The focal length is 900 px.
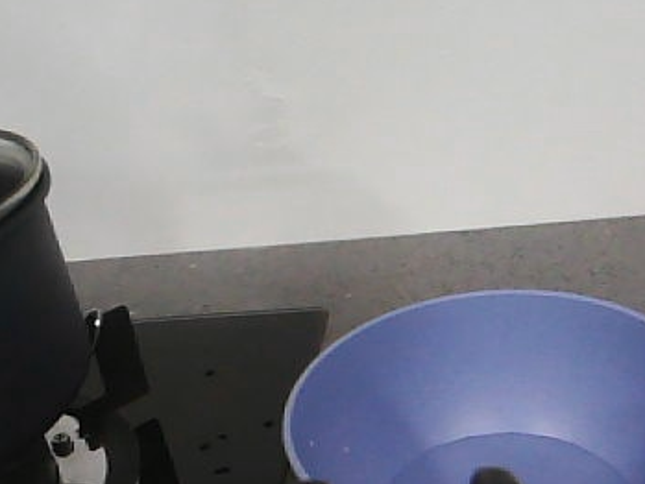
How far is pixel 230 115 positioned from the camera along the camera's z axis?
0.590 metres

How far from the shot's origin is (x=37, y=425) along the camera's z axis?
34.1 centimetres

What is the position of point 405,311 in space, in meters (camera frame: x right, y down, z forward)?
(0.036, 0.030, 0.391)

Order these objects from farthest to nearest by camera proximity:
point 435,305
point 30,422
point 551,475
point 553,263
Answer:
point 553,263 → point 435,305 → point 551,475 → point 30,422

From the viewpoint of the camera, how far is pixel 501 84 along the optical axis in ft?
1.867

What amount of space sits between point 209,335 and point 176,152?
14.5 centimetres

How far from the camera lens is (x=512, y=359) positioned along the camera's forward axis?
39.3cm

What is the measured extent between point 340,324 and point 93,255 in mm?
217

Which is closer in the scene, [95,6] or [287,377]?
[287,377]

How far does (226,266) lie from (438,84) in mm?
182

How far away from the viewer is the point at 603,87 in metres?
0.564

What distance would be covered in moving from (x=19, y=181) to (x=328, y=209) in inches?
10.79

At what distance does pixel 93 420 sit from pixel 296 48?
258 mm

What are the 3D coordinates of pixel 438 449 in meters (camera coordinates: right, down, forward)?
(0.050, 0.090, 0.386)

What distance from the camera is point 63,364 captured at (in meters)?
0.356

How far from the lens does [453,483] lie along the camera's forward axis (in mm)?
367

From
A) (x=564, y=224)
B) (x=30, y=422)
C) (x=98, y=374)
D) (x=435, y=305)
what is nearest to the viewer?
(x=30, y=422)

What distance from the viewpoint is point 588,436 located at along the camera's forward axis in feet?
1.210

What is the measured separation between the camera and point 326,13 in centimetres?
55.8

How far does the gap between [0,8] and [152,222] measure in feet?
0.516

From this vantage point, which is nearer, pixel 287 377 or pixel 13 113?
pixel 287 377

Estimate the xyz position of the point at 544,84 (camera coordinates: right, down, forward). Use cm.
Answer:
(14.0, -9.9, 56.7)

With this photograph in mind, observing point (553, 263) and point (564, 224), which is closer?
point (553, 263)
